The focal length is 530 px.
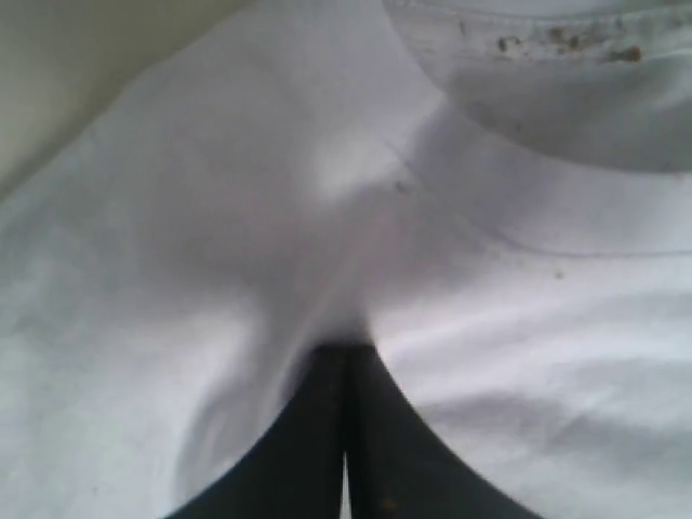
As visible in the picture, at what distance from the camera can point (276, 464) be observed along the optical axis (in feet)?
0.238

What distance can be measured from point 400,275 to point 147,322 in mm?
59

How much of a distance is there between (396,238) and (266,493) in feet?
0.207

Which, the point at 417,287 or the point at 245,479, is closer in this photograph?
the point at 245,479

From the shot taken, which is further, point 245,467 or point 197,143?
point 197,143

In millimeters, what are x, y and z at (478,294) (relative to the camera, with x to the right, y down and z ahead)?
(28, 12, 114)

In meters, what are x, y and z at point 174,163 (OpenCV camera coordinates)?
(-0.038, -0.017, 0.120)

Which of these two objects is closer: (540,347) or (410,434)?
(410,434)

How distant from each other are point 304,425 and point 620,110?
8.7cm

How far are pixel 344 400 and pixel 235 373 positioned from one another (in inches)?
1.50

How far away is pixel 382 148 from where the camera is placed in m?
0.116

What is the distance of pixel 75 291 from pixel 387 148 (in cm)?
7.8

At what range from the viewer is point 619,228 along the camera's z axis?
0.358 ft

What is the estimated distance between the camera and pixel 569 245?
0.110 meters

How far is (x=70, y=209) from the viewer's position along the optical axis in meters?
0.122

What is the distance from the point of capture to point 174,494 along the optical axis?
0.125 metres

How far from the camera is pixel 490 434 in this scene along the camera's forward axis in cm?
12.0

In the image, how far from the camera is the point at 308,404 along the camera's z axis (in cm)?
9.0

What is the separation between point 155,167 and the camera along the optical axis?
120 millimetres

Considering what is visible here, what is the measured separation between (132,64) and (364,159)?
5.7 centimetres

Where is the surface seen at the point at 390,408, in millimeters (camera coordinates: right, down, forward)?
(8, 28, 89)
